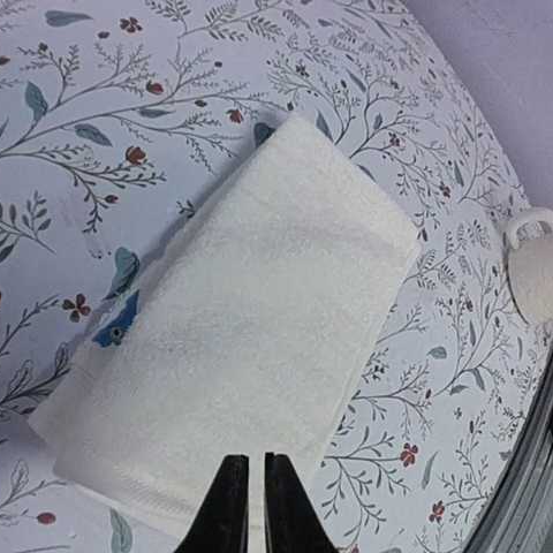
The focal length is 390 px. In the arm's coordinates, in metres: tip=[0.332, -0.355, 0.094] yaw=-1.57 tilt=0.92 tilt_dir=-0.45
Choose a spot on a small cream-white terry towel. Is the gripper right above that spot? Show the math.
Small cream-white terry towel: at (242, 354)
Spot straight below the gripper: (171, 444)
Error right in the image ≈ 0.035 m
Error up in the image ≈ 0.043 m
Image right, in the arm's axes = (cos(yaw), sin(yaw)) = (cos(-1.57), sin(-1.57)) = (0.001, -1.000)
Image up, in the arm's axes = (-sin(yaw), cos(yaw)) = (1.000, 0.001)
Move = error right × image right + error up × image up = 0.035 × (0.001, -1.000) + 0.043 × (1.000, 0.001) = (0.043, -0.035) m
Target = tip + move = (0.332, -0.355) + (0.043, -0.035) = (0.375, -0.390) m
Length of the move = √(0.043² + (-0.035)²) = 0.055 m
Lined up (within 0.02 m)? 0.055 ≥ 0.02, so no
